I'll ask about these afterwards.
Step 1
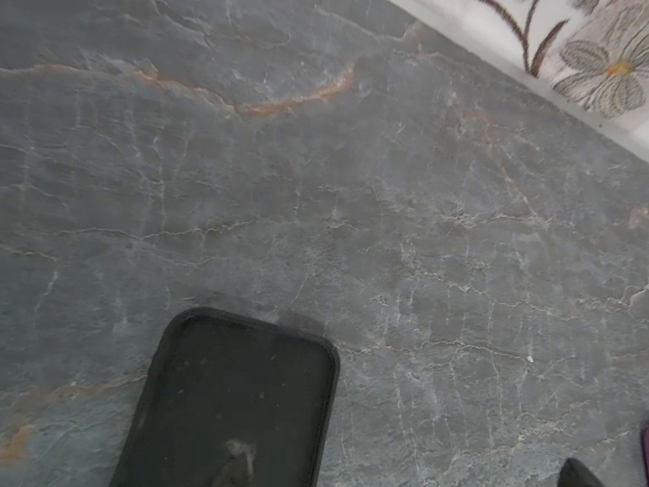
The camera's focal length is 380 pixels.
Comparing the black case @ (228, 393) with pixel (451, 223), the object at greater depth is pixel (451, 223).
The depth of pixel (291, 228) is 0.199 metres.
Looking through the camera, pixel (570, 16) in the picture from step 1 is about 0.263 metres away.
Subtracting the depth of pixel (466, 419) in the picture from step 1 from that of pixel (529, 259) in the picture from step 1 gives 0.039 metres.
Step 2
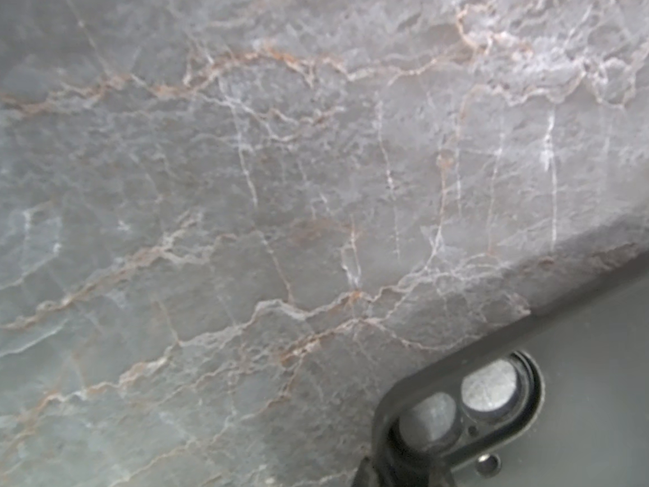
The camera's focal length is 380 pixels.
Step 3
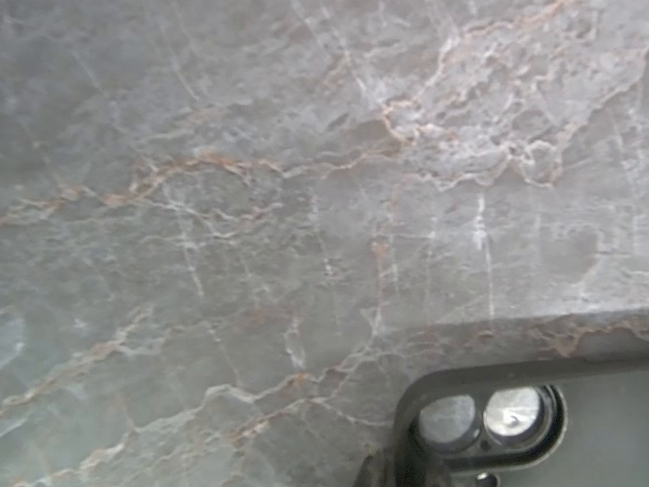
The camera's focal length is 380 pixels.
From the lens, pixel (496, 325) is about 0.090 metres away.
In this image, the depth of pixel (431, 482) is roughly 0.076 metres.
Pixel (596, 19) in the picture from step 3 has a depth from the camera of 0.082 metres.
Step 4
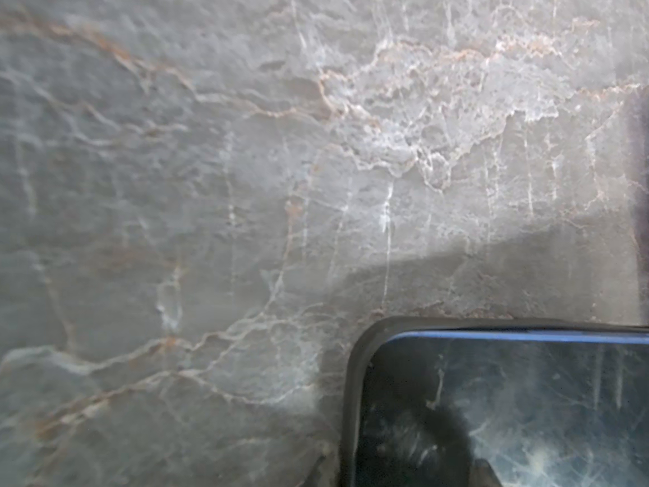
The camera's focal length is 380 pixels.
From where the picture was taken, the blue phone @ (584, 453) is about 0.090 metres away.
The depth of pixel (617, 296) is 0.151 metres.
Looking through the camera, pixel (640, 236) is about 0.158 metres away.
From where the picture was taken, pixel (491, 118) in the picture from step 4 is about 0.118 metres away.
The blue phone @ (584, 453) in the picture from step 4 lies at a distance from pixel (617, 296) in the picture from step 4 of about 0.095 metres.
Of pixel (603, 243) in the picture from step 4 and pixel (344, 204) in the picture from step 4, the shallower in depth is pixel (344, 204) in the picture from step 4.
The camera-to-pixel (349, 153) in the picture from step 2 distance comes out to 0.090 metres.
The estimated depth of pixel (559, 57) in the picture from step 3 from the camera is 0.084 metres.
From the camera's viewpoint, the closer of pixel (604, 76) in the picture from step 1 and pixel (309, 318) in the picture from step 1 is pixel (309, 318) in the picture from step 1.
